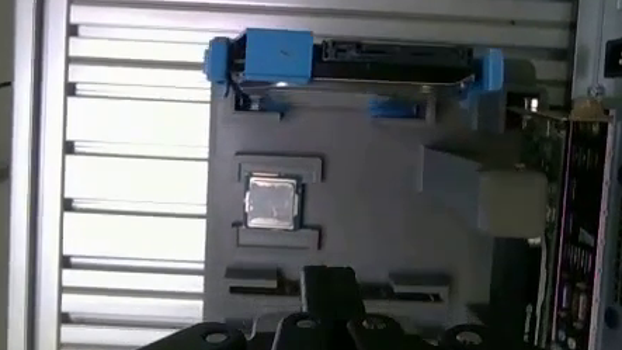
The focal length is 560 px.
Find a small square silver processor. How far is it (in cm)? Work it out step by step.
Location: (270, 196)
Opposite edges: (244, 201), (298, 203)
Size in pixels = √((298 - 244)² + (203 - 201)²) = 54 px
True size ≈ 3.4 cm
Distance from the camera = focal length · true size / size in pixels = 560 · 3.4 / 54 = 35.3 cm
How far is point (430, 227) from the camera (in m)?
0.371
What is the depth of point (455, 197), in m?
0.292
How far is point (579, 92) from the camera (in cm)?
36.8
